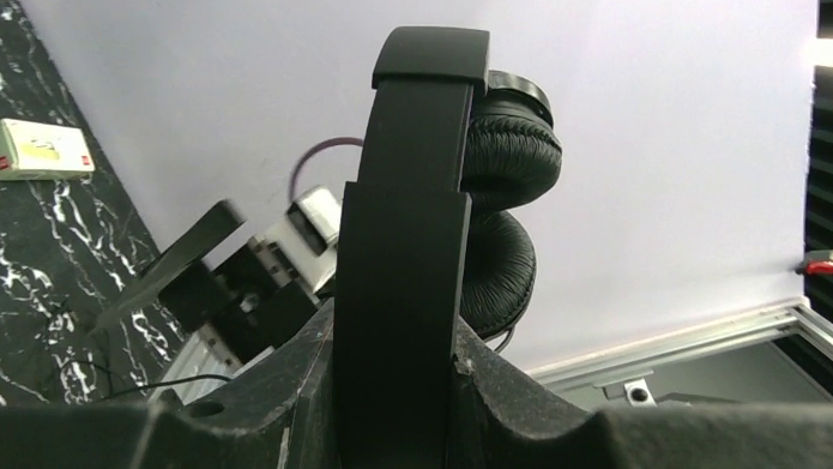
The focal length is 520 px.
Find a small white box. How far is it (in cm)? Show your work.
Pixel: (35, 150)
Edge pixels: (36, 122), (36, 179)
Apparent span = 179 - 122 = 57 px
Actual span ~ 6.3 cm
Distance from the camera = focal length * actual span / apparent span = 520 * 6.3 / 57 = 57.5 cm
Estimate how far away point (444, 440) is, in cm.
12.0
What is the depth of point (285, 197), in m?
0.780
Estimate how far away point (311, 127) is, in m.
0.738
